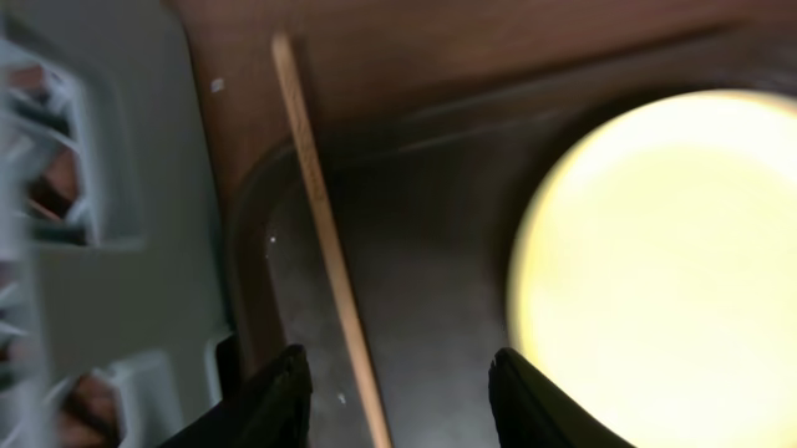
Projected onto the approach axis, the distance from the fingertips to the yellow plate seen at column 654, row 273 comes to 8 centimeters.
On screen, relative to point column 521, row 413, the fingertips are higher.
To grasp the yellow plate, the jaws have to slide right.
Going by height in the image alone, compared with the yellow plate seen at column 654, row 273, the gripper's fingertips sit lower.
